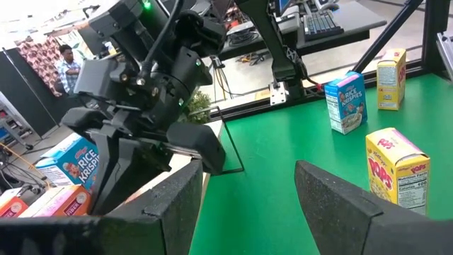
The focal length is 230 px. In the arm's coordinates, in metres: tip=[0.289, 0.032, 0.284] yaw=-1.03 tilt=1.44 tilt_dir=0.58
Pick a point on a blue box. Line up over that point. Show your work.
Blue box: at (68, 163)
Where the gripper would land: below the image
Error right in the image ≈ -0.243 m
Error up in the image ≈ 0.152 m
Image right, in the arm's axes = (cos(yaw), sin(yaw)) = (cos(-1.03), sin(-1.03)) = (0.515, -0.857)
Image up, in the arm's axes = (-sin(yaw), cos(yaw)) = (0.857, 0.515)
Move = error right × image right + error up × image up = -0.243 × (0.515, -0.857) + 0.152 × (0.857, 0.515) = (0.005, 0.287) m
Target = tip + move = (0.289, 0.032) + (0.005, 0.287) = (0.294, 0.319) m
Distance to move = √(0.005² + 0.287²) = 0.287 m
Already lined up (within 0.02 m)? 0.287 ≥ 0.02, so no
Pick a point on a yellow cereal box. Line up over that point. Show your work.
Yellow cereal box: at (398, 162)
Where the gripper would land: below the image
Error right in the image ≈ 0.154 m
Error up in the image ≈ 0.141 m
Image right, in the arm's axes = (cos(yaw), sin(yaw)) = (cos(-1.03), sin(-1.03)) = (0.515, -0.857)
Image up, in the arm's axes = (-sin(yaw), cos(yaw)) = (0.857, 0.515)
Move = error right × image right + error up × image up = 0.154 × (0.515, -0.857) + 0.141 × (0.857, 0.515) = (0.200, -0.059) m
Target = tip + move = (0.289, 0.032) + (0.200, -0.059) = (0.489, -0.027) m
Distance to move = √(0.200² + (-0.059)²) = 0.209 m
Already lined up (within 0.02 m)? 0.209 ≥ 0.02, so no
